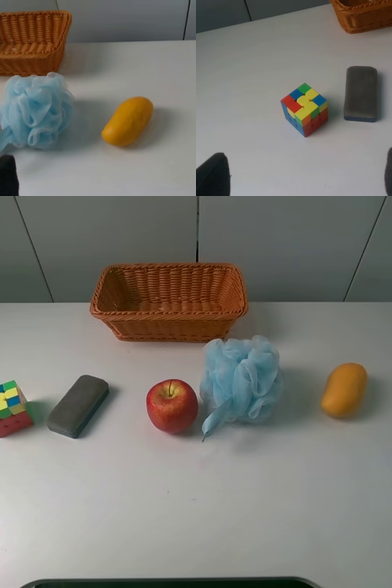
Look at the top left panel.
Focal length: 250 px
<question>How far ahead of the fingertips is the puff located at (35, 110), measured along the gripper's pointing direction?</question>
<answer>27.3 centimeters</answer>
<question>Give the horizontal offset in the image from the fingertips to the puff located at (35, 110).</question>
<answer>11.7 centimeters left</answer>
